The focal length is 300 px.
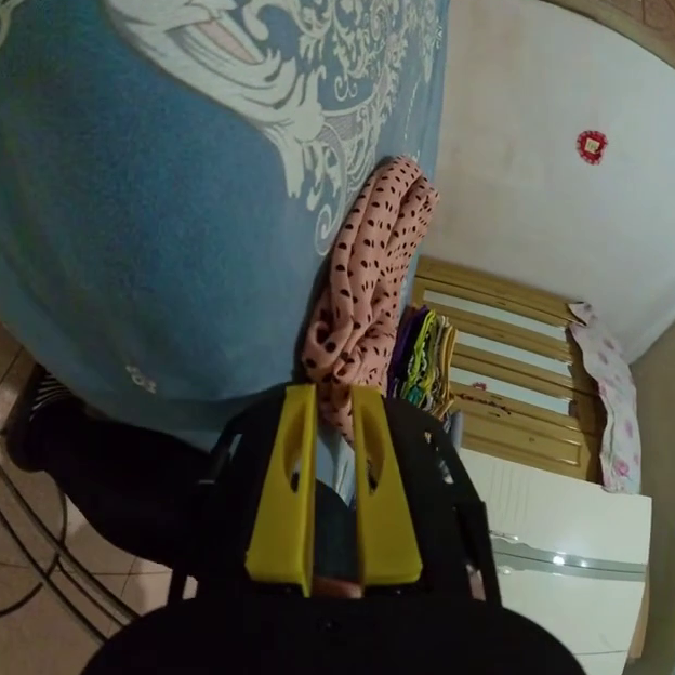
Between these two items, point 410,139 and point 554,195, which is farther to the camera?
point 554,195

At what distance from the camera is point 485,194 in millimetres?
2418

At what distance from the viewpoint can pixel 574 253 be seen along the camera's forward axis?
235.1 centimetres

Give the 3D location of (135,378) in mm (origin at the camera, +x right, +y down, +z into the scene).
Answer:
(-127, 20, 166)

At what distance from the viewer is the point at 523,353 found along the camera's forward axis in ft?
7.748

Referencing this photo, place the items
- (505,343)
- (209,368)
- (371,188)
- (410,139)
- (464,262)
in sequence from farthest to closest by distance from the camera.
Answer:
1. (464,262)
2. (505,343)
3. (410,139)
4. (371,188)
5. (209,368)

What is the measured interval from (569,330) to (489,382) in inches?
47.14

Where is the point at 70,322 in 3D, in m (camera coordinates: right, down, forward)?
(-0.149, -0.016, 0.133)

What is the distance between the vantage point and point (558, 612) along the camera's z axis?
1013mm

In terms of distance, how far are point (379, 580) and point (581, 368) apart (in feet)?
10.110

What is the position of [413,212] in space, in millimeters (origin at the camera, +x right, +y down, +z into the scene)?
(90, -153, 353)

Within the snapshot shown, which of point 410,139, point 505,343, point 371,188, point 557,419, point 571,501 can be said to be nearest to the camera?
point 371,188

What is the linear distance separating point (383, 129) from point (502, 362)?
2.412 meters

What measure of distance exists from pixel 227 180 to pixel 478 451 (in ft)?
7.042

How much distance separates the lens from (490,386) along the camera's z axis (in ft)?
7.098

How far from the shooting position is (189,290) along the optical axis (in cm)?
11.5

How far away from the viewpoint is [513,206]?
2.370 metres

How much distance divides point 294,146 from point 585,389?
9.651 feet

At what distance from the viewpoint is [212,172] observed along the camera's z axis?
3.65 inches

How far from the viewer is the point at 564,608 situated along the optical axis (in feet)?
3.351

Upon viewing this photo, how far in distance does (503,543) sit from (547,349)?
1.753 m

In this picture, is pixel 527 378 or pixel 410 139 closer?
pixel 410 139

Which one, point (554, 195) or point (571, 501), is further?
point (554, 195)
